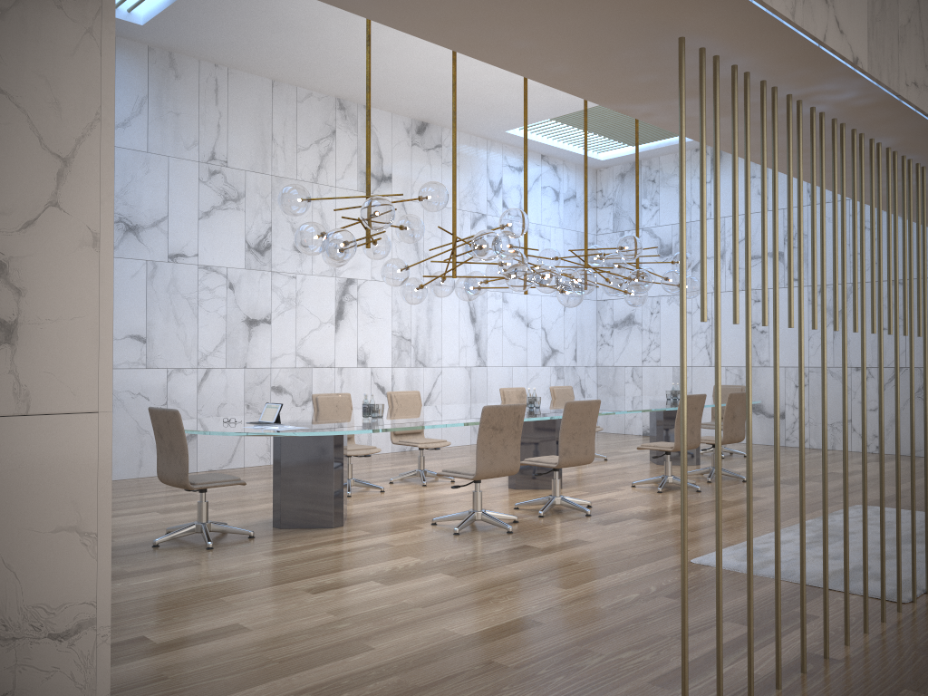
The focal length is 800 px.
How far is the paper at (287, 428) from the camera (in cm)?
592.0
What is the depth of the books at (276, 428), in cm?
599.4
